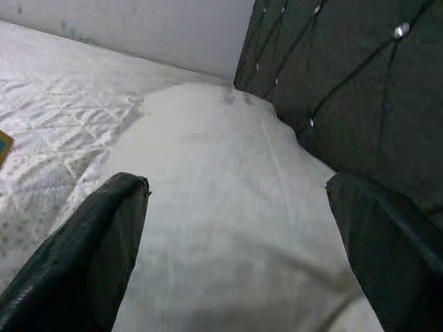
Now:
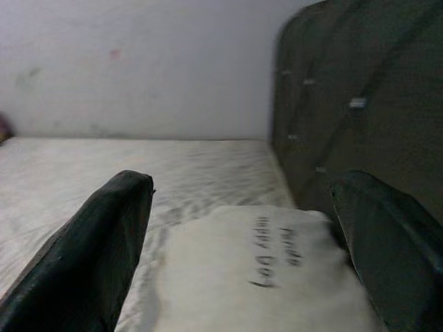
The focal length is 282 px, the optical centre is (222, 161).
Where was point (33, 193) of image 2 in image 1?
out of view
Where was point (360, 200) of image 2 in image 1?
on the gripper
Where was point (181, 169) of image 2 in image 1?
[150, 79]
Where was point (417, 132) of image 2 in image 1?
[349, 11]
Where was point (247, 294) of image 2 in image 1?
[213, 104]
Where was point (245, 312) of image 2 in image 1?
[211, 109]
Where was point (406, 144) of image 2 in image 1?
[341, 22]
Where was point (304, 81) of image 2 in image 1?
[278, 12]
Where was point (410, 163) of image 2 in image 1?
[340, 34]
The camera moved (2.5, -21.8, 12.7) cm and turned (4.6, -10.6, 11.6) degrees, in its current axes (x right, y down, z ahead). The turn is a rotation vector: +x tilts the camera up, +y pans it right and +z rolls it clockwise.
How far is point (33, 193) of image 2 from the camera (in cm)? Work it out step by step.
Match in image 1: out of view, so can't triangulate
Depth by eye ≈ 87.5 cm
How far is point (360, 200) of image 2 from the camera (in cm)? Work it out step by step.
Match in image 1: it moves with the camera, so can't triangulate
Depth by eye ≈ 8.5 cm
